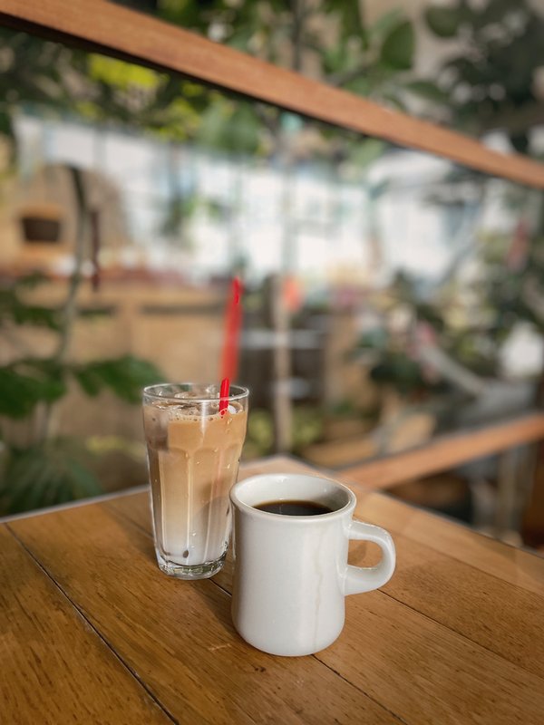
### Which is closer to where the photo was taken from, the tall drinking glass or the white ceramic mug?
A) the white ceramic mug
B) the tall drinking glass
A

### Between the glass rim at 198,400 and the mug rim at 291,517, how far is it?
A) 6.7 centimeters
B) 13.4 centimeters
B

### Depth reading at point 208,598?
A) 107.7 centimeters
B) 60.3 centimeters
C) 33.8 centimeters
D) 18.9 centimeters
B

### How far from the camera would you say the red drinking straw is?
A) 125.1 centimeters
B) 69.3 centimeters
B

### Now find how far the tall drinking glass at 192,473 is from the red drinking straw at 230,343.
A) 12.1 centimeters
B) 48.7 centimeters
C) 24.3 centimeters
A

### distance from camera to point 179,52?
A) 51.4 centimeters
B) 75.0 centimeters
B

